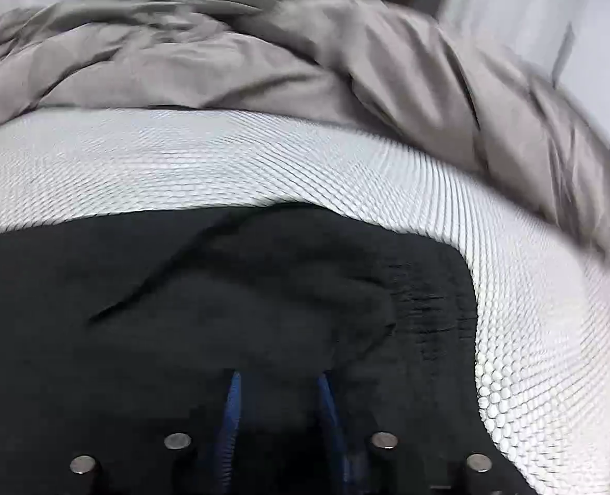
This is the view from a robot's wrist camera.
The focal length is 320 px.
[request] which is nearer, point x=510, y=208 or point x=457, y=164
Answer in a sentence.
[reply] Point x=510, y=208 is in front.
[request] I need to know which of point x=219, y=160 and point x=528, y=154 is farther from the camera. Answer in a sentence.
[reply] Point x=528, y=154 is further away.
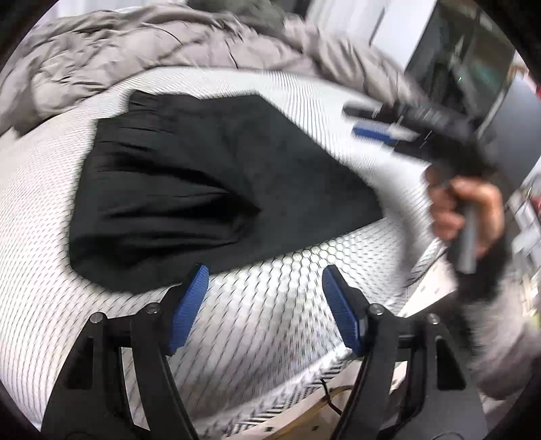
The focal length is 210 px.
[request] which is nearer, point x=213, y=290 or point x=108, y=108
Answer in a sentence.
[reply] Point x=213, y=290 is in front.
[request] I need to know which of point x=182, y=47 and point x=267, y=324 is farther from the camera. Answer in a sentence.
[reply] Point x=182, y=47 is further away.
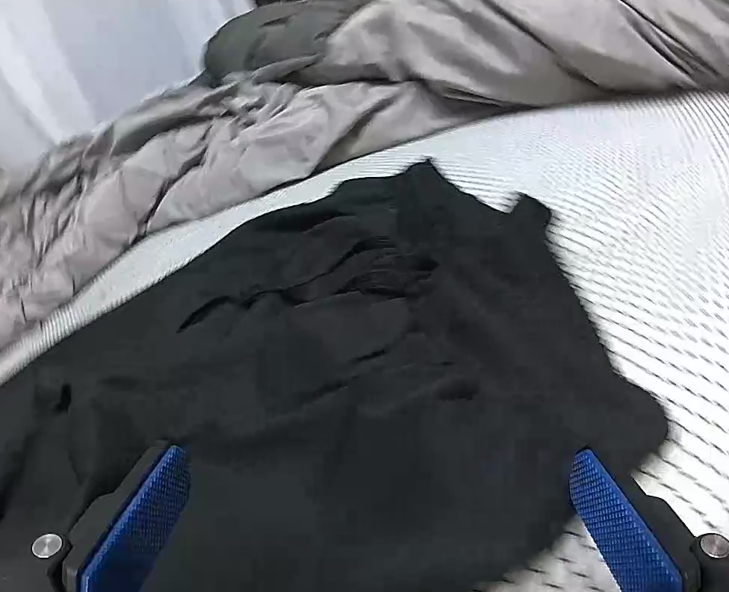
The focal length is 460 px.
[request] which is nearer, point x=26, y=175 or point x=605, y=106
Answer in a sentence.
[reply] Point x=605, y=106 is in front.
[request] I need to know which of point x=113, y=161 and point x=81, y=546 is farther from the camera. Answer in a sentence.
[reply] Point x=113, y=161 is further away.
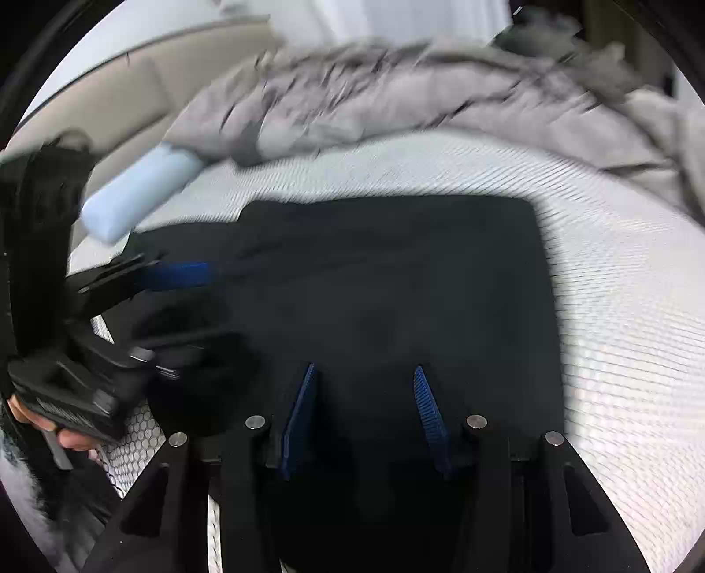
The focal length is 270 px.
[request] which is nearer, point x=355, y=75 or point x=403, y=108
Answer in a sentence.
[reply] Point x=403, y=108 is in front.
[request] I need to know which of point x=464, y=97 and point x=342, y=86 is farther from the camera. Answer in a sentence.
[reply] Point x=342, y=86 is further away.
